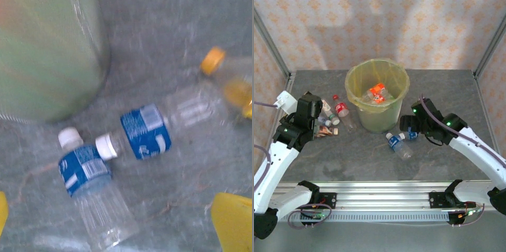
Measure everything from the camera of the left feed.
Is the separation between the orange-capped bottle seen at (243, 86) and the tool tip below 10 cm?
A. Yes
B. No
B. No
